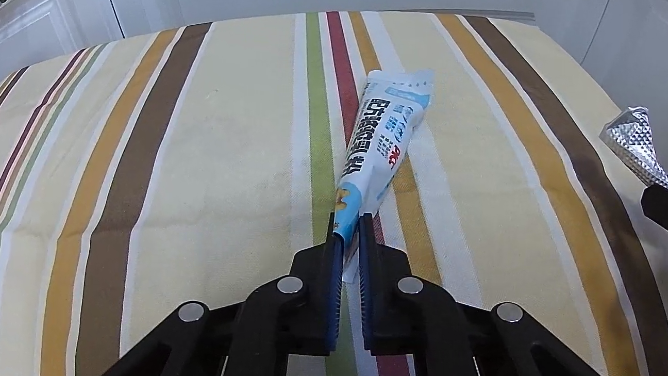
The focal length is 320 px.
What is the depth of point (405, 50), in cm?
24.6
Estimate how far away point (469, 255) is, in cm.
13.3
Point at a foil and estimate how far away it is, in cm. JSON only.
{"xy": [615, 132], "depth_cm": 13.0}
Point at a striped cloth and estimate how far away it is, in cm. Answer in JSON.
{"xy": [123, 181], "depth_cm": 15.4}
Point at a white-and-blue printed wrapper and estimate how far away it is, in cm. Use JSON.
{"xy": [395, 101], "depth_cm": 15.9}
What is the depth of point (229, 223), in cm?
14.2
